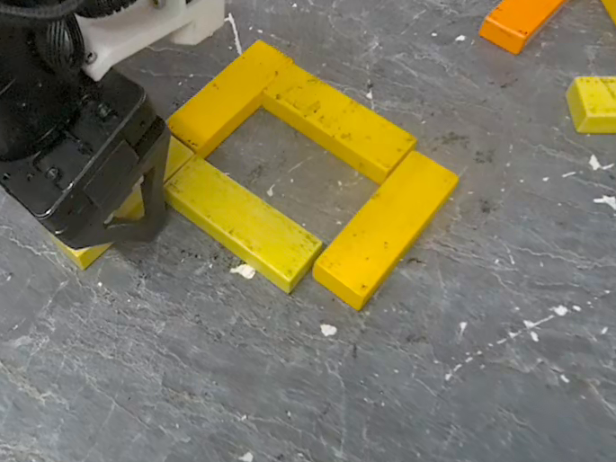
does the camera sit more than 100 millimetres from the surface at <556, 446>
Answer:
Yes.
Is it the surface at <20, 403> or the surface at <196, 185> that's closer to the camera?
Answer:
The surface at <20, 403>.
Find out if the surface at <595, 441> is farther than 500 millimetres from the camera
Answer:
No.
I'd like the distance from the camera to the surface at <578, 49>.
Answer:
429 millimetres.
What is the depth value of the surface at <62, 155>?
Answer:
228 millimetres.
Looking at this photo, what's the depth of the surface at <554, 436>?
Answer:
298 millimetres.
how far is the surface at <196, 185> from the surface at <578, 49> in real life
Answer:
263 millimetres.
